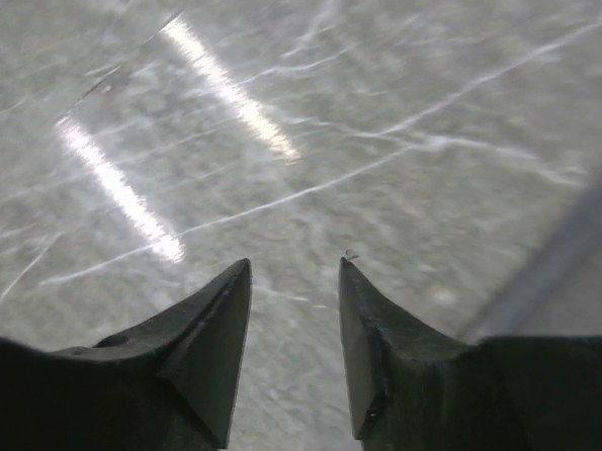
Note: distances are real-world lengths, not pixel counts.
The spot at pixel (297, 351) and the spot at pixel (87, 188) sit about 22 cm from each other.
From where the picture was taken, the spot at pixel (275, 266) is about 33 cm away.
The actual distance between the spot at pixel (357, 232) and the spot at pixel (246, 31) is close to 19 cm.
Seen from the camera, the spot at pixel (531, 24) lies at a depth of 32 cm.
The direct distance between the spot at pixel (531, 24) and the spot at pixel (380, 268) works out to 24 cm.
